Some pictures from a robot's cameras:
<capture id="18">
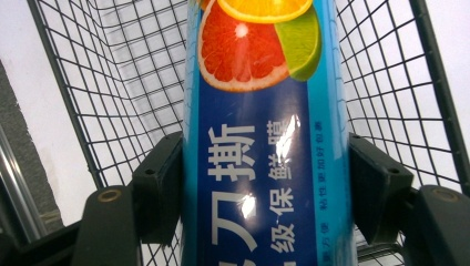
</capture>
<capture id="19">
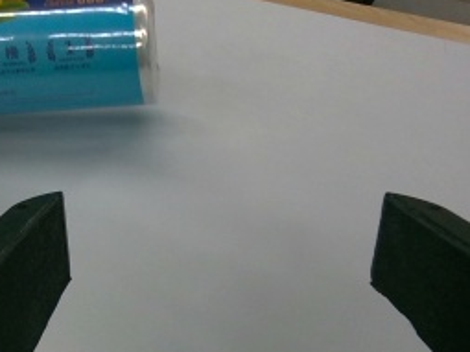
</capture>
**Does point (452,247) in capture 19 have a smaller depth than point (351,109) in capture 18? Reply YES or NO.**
YES

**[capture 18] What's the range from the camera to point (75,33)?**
6.7 inches

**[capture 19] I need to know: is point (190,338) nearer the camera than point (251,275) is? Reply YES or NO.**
YES

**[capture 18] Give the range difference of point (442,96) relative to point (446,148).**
-3.2 inches

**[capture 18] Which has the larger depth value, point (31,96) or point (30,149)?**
point (30,149)

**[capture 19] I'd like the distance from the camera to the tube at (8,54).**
6.9 inches

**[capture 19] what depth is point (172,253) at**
7.0 inches

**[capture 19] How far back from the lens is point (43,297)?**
3.0 inches

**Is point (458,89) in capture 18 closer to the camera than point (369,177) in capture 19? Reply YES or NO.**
YES

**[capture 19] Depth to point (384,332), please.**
6.5 inches

